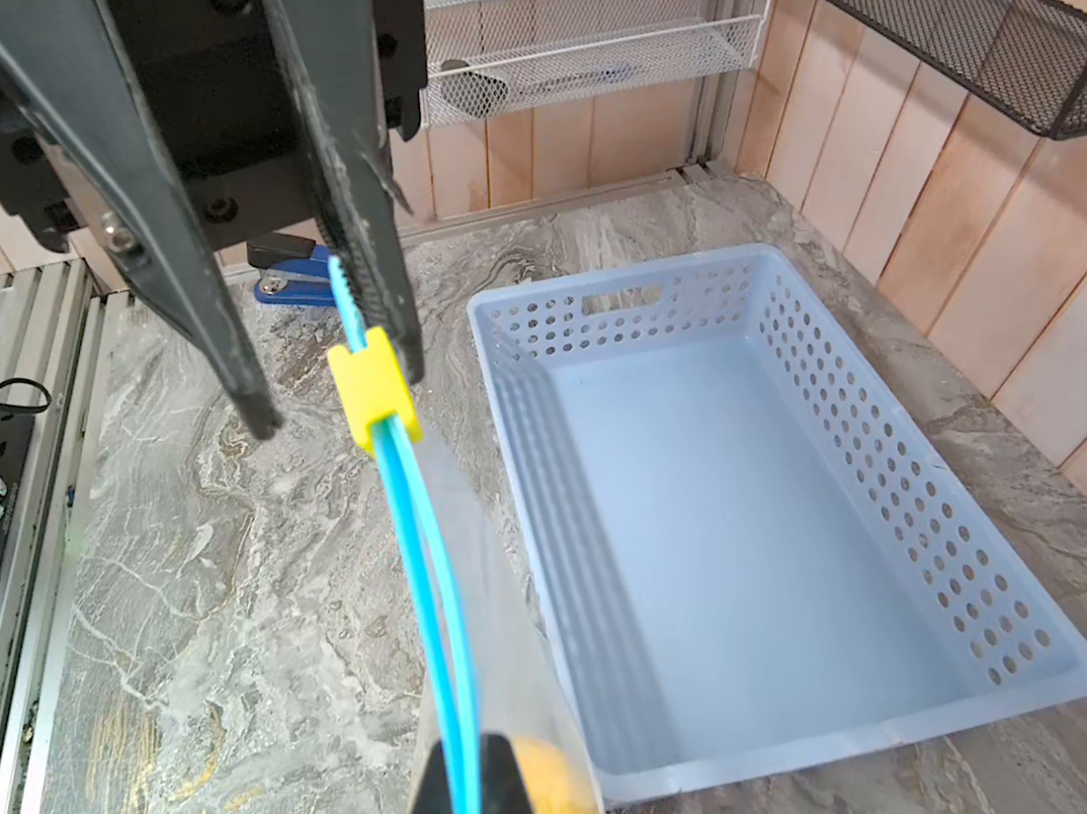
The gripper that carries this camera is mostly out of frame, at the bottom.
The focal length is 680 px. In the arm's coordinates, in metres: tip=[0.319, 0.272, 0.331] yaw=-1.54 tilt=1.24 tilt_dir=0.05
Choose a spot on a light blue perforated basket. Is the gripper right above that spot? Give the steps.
Light blue perforated basket: at (795, 611)
Spot straight below the gripper: (480, 776)
Gap right in the picture ≈ 0.186 m
Gap up in the picture ≈ 0.183 m
Picture right, in the arm's axes = (cos(yaw), sin(yaw)) = (cos(-1.54), sin(-1.54)) = (0.031, -1.000)
Picture up, in the arm's axes = (-sin(yaw), cos(yaw)) = (1.000, 0.031)
Move = gap right * picture right + gap up * picture up = 0.186 * (0.031, -1.000) + 0.183 * (1.000, 0.031) = (0.189, -0.180) m
New position = tip + move = (0.319, 0.272) + (0.189, -0.180) = (0.508, 0.092) m
Length of the move = sqrt(0.189^2 + (-0.180)^2) = 0.261 m
Lined up (within 0.02 m)? 0.261 >= 0.02, so no
